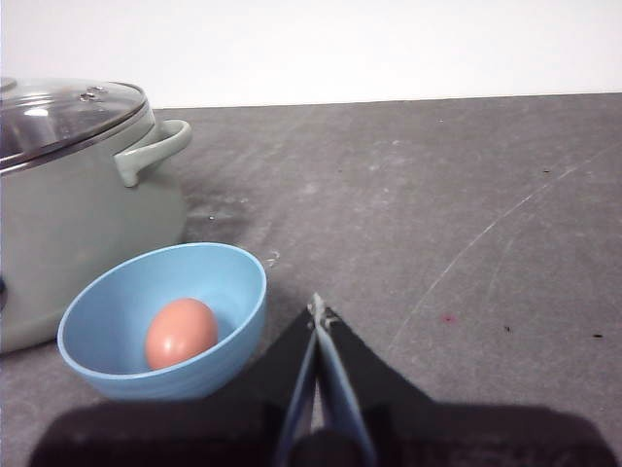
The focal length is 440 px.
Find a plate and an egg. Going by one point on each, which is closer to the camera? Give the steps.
Plate: at (244, 293), depth: about 30.2 cm
Egg: at (180, 332), depth: about 26.5 cm
Compare the depths: 26.5 < 30.2
Closer: egg
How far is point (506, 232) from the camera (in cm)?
38.1
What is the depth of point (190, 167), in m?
0.591
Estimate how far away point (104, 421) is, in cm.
5.4
